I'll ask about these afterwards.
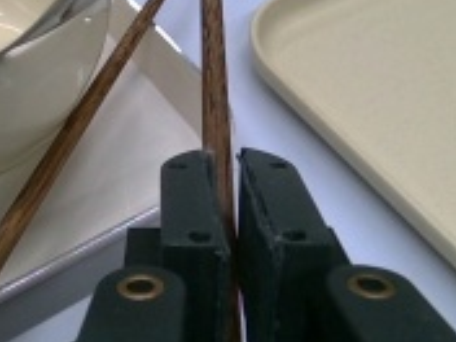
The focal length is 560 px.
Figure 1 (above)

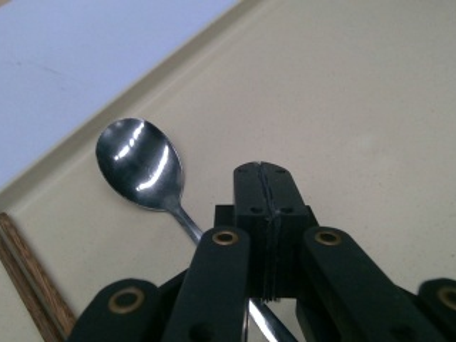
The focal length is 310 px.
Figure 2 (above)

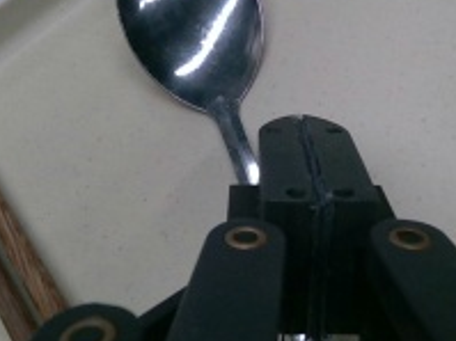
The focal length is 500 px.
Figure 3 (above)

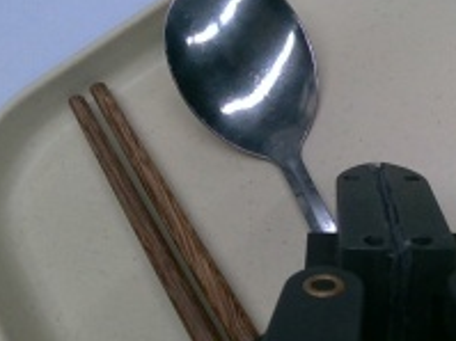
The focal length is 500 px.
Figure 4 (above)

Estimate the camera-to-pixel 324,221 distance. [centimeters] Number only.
11

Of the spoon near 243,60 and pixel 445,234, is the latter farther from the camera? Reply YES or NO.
NO

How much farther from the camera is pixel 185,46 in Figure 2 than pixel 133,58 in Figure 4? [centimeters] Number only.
5

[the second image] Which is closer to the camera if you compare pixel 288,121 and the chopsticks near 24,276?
chopsticks near 24,276

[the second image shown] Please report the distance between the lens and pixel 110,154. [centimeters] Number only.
14

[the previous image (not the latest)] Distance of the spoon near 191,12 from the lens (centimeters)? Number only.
11

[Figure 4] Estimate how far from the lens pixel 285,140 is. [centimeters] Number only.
12

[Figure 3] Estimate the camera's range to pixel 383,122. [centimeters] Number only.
12

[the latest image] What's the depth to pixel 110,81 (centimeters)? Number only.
15

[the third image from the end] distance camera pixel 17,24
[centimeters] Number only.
27

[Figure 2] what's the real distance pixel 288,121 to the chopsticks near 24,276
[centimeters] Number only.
15

